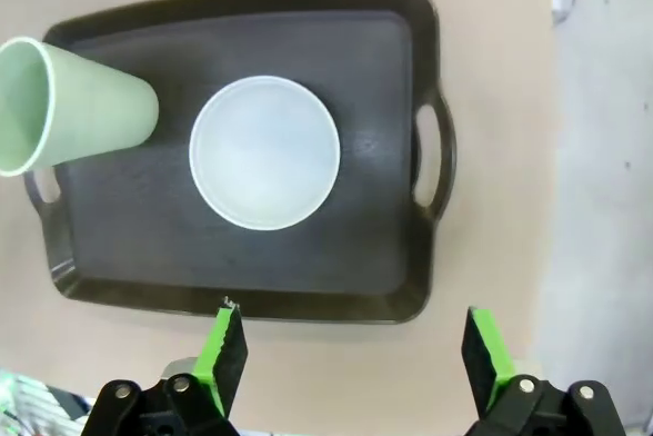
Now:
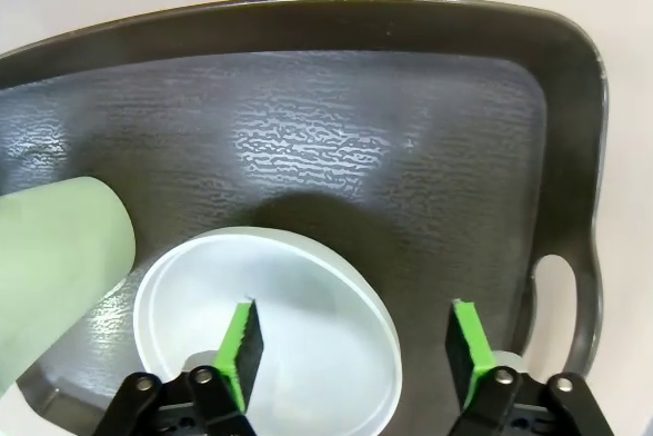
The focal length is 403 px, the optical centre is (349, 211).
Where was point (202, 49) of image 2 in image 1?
[233, 10]
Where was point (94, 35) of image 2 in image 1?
out of view
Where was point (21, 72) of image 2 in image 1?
[107, 24]
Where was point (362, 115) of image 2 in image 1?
[315, 38]
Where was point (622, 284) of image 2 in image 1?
[480, 132]
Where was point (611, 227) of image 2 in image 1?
[463, 95]
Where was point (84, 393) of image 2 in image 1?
[112, 266]
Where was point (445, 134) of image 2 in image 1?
[358, 46]
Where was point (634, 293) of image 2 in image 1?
[491, 139]
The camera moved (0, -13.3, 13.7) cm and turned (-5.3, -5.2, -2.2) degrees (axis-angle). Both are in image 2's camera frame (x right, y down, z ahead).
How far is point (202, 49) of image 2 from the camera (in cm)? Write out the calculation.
In image 1: (233, 10)
Lens distortion: too large to triangulate
Depth ~ 16.5 cm
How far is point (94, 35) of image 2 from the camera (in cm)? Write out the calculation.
In image 1: out of view, so can't triangulate
Depth ~ 15.2 cm
